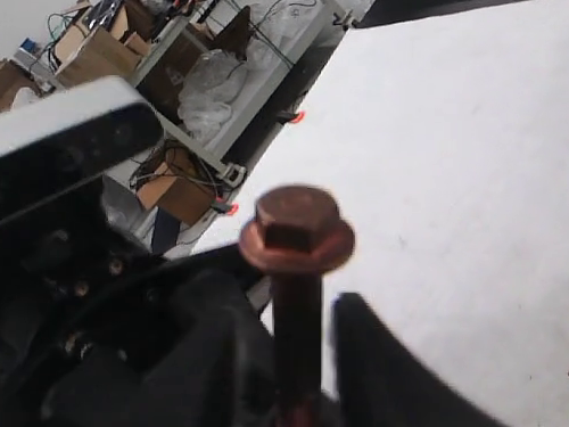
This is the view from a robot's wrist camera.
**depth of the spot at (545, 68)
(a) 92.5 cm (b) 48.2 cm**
b

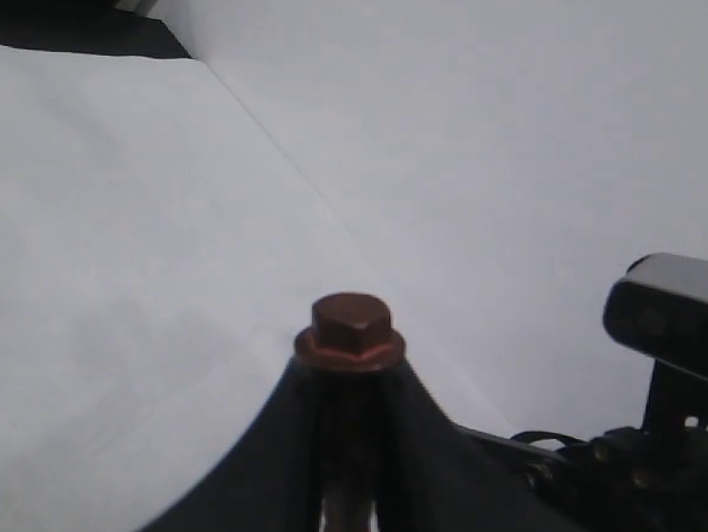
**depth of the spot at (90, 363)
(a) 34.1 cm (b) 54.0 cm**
a

